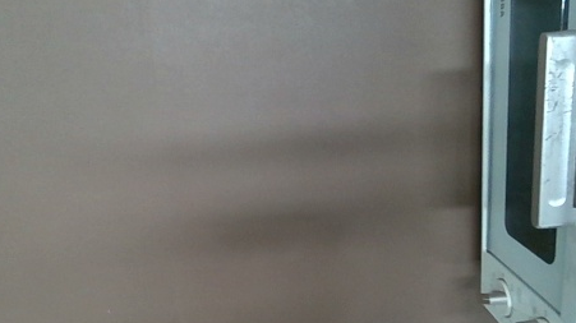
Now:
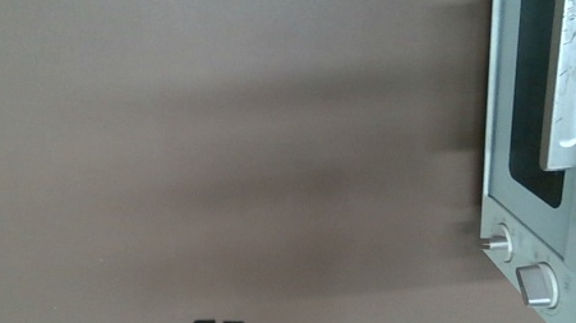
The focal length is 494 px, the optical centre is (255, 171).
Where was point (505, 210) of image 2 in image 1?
[503, 265]
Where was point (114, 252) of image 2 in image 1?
[122, 304]
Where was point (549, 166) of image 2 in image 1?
[540, 224]
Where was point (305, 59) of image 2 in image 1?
[310, 120]
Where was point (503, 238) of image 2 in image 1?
[502, 293]
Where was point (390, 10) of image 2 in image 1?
[388, 76]
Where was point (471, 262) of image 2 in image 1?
[473, 317]
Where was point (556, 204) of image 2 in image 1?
[550, 261]
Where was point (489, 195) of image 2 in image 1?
[488, 251]
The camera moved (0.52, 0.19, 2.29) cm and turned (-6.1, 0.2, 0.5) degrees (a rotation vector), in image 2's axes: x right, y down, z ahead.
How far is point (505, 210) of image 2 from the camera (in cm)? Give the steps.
Match in image 1: (503, 265)
Lens distortion: small
Corrected for the turn = (503, 265) rotated by (6.1, -0.2, -0.5) degrees = (498, 209)
Shift in x = 498 - 505 = -7 px, too small to triangulate
Depth by eye ≈ 45.6 cm
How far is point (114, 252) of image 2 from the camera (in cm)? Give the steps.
Match in image 1: (122, 304)
Lens distortion: small
Corrected for the turn = (122, 304) rotated by (6.1, -0.2, -0.5) degrees = (124, 250)
Shift in x = 124 - 114 = 10 px
Pixels from centre = 124 - 255 = -131 px
Depth = (focal length · move right - pixels from centre · move ahead) / shift = (494 · 0.52 - (-131) · 2.29) / 10 = (256.88 - (-299.99)) / 10 = 556.87 / 10 = 55.7 cm
